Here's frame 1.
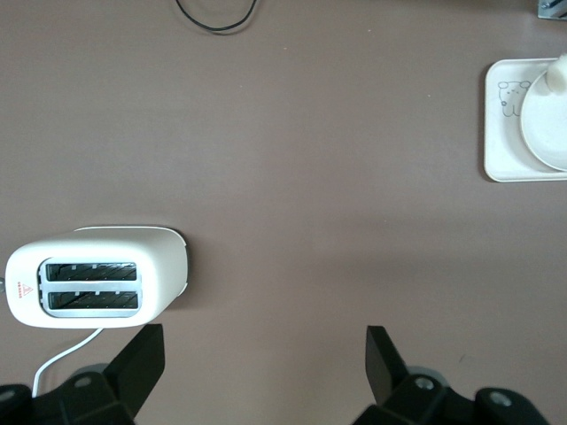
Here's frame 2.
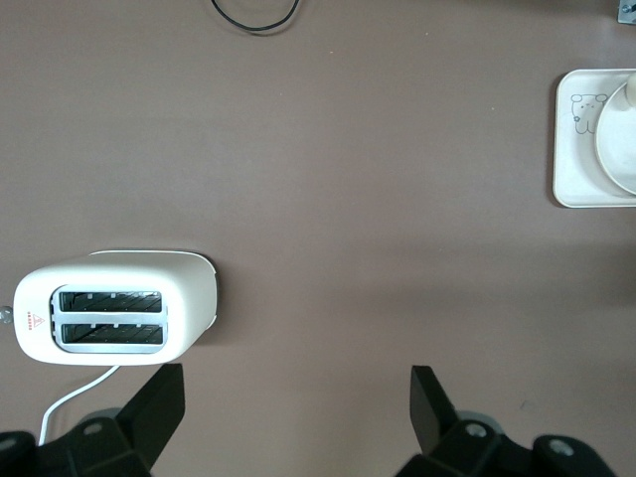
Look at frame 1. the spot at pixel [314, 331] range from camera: 66.4 centimeters
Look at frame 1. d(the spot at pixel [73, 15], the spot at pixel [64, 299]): 49.4 centimeters
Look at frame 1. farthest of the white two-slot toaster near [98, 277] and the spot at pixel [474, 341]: the spot at pixel [474, 341]
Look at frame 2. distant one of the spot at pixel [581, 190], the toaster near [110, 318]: the spot at pixel [581, 190]
